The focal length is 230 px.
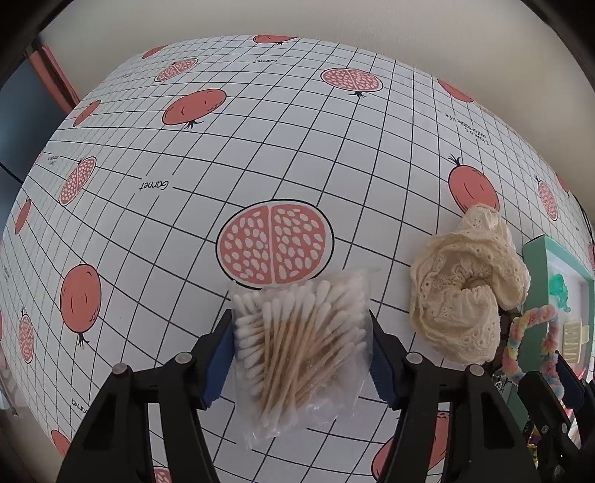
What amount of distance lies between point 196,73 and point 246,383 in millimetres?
355

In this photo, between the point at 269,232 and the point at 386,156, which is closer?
the point at 269,232

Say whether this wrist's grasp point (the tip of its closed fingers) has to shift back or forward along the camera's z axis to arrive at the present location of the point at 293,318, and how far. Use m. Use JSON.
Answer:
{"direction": "back", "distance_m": 0.029}

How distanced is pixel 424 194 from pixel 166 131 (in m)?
0.249

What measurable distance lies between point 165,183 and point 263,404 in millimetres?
175

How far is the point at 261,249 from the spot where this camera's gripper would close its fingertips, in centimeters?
4.6

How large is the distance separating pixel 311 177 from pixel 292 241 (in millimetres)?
52

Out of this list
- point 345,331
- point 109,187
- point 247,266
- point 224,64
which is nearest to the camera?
point 345,331

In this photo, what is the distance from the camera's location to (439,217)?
152 mm

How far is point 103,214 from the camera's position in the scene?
0.503 feet

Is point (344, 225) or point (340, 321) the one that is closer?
point (340, 321)

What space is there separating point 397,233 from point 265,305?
0.103 m

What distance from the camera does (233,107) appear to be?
186mm

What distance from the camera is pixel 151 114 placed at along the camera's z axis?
192 millimetres

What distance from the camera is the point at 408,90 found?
0.671 feet

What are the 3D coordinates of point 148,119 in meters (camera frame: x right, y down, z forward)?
(-0.172, -0.159, 0.189)

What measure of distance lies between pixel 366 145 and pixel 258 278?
0.139 m

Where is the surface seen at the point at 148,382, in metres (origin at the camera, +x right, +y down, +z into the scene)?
(-0.054, 0.047, 0.061)

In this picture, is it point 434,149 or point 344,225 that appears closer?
point 344,225

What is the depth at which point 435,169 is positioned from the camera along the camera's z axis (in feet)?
0.546

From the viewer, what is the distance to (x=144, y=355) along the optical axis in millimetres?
122

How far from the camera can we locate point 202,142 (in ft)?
0.567

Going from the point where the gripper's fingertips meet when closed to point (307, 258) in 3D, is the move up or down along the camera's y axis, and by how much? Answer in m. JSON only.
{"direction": "up", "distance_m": 0.033}

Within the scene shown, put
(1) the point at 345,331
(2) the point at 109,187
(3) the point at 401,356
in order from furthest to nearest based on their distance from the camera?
1. (2) the point at 109,187
2. (1) the point at 345,331
3. (3) the point at 401,356

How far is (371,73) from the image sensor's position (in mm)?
212

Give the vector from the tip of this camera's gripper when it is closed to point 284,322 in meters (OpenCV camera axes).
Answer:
(-0.005, -0.004, -0.029)

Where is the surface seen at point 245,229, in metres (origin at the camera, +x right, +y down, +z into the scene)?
(-0.033, -0.018, 0.148)
